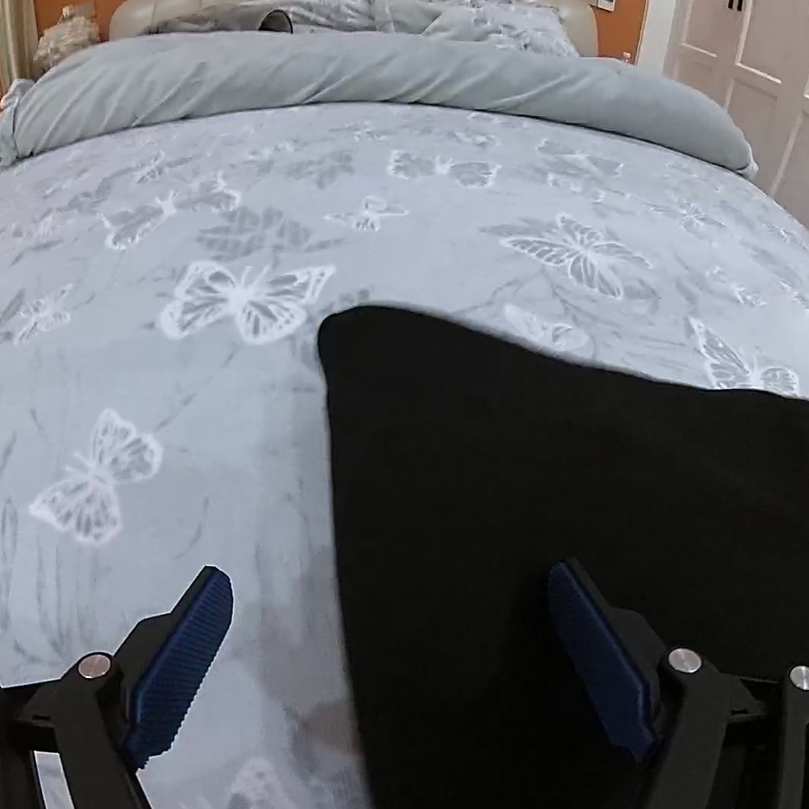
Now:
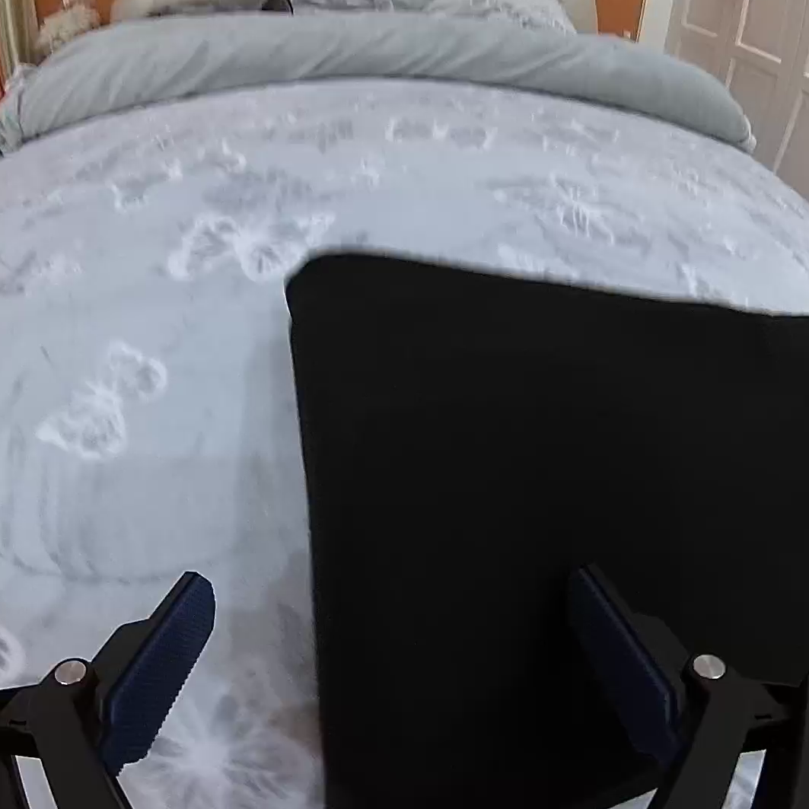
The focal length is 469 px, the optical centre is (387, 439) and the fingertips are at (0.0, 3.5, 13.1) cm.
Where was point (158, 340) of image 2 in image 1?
[151, 412]
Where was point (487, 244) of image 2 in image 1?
[494, 303]
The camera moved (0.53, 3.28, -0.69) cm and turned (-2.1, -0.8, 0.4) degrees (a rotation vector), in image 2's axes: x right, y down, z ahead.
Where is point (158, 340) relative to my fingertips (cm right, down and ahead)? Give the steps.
Match in image 1: (151, 412)
Lens distortion: too large to triangulate
Estimated depth ≈ 23.6 cm
Right of the camera ≈ -12.8 cm
Down from the camera ≈ -5.5 cm
From the fingertips = (right, down, depth) − fingertips = (-12.8, -5.5, 23.6) − (0.0, 3.5, 13.1) = (-12.8, -9.0, 10.5) cm
Between the fingers? no
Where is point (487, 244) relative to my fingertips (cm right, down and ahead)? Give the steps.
Match in image 1: (494, 303)
Lens distortion: too large to triangulate
Estimated depth ≈ 29.6 cm
Right of the camera ≈ 6.9 cm
Down from the camera ≈ -13.3 cm
From the fingertips = (right, down, depth) − fingertips = (6.9, -13.3, 29.6) − (0.0, 3.5, 13.1) = (6.9, -16.8, 16.5) cm
Between the fingers? no
